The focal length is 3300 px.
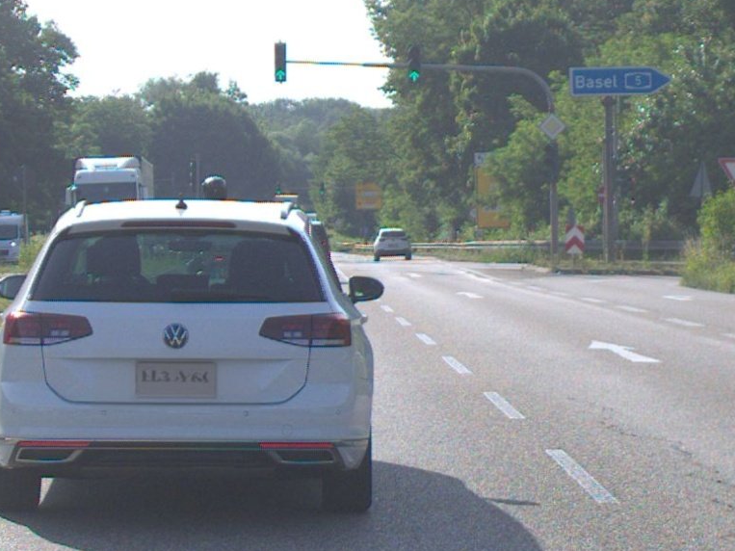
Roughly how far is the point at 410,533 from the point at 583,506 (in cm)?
161

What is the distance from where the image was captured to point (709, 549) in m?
14.1

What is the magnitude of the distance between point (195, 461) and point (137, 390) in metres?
0.38

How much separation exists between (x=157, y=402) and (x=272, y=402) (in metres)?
0.48

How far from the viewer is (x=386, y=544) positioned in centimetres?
1418

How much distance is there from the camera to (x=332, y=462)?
13.9m

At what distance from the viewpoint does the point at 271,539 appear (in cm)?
1447

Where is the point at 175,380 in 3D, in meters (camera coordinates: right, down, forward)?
(-0.81, 0.44, 13.90)

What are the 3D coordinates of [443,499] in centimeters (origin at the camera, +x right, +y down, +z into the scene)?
(37, 109, 1620)

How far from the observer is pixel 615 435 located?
67.2 feet

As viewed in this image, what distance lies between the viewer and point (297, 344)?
45.4 feet

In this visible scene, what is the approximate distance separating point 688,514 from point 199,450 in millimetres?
2965

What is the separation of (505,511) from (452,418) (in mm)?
6339

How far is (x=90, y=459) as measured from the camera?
45.2 ft

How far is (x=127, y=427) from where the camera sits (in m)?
13.8

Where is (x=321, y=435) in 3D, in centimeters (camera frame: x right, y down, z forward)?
(-19, 67, 1381)

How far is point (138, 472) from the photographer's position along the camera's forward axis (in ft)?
45.4

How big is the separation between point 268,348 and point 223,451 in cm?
47
